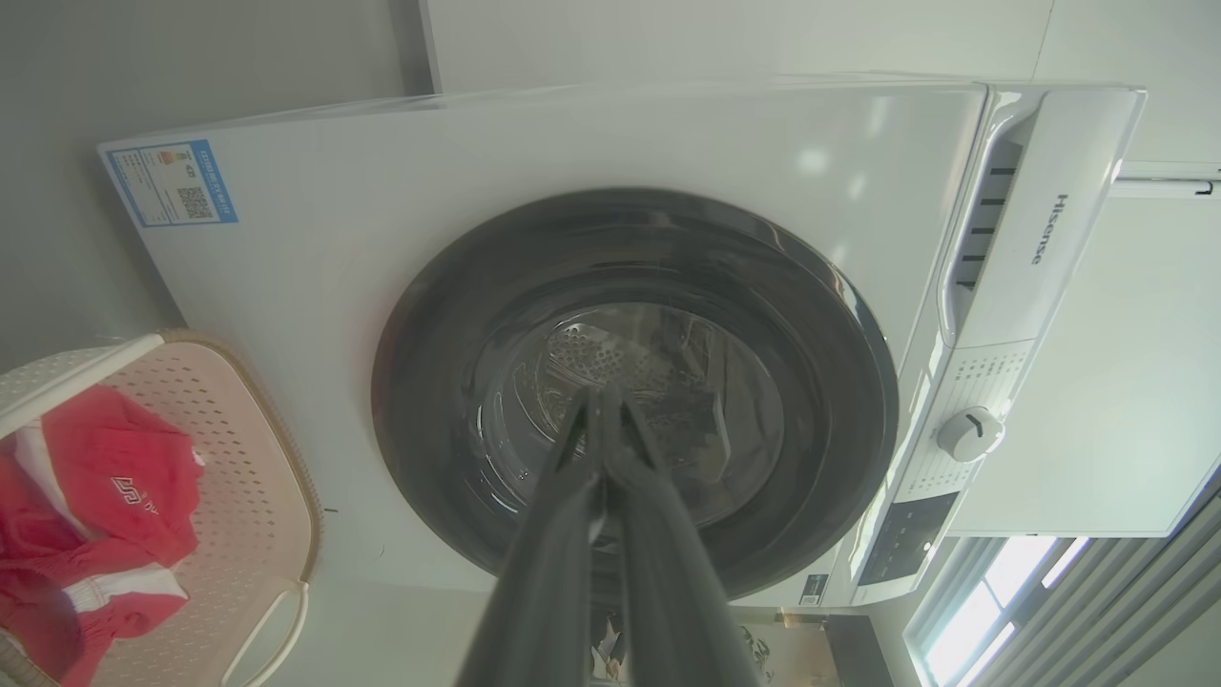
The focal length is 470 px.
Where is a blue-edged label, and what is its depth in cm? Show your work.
Pixel: (172, 182)
Endpoints: (166, 144), (176, 225)
Size in the image = √((176 - 166)² + (225 - 144)²) = 82 px
True size ≈ 6.8 cm
Distance from the camera = focal length · true size / size in the image = 470 · 6.8 / 82 = 39.0 cm
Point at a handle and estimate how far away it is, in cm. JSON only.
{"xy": [290, 585], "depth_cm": 46.1}
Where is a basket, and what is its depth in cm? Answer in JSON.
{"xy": [172, 368], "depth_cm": 38.2}
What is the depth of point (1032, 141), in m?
0.325
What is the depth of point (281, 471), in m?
0.462
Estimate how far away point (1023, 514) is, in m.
0.573
